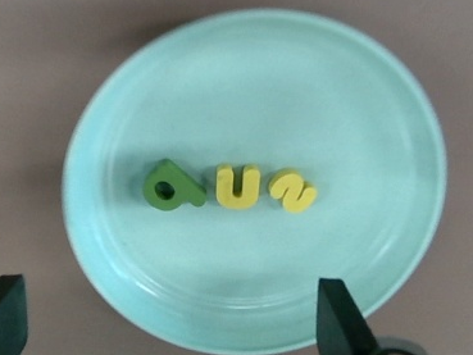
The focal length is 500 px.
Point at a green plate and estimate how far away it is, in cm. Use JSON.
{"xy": [245, 96], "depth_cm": 26.1}
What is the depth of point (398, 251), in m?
0.277
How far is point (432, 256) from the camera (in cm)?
30.2
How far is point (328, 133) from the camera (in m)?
0.269
